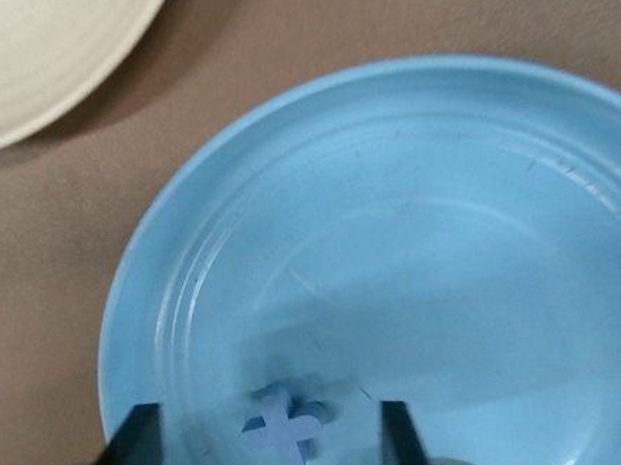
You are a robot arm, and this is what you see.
What is the Euclidean distance from the gripper fingertips to the blue plate at (481, 241), in inches? -> ~3.4 inches
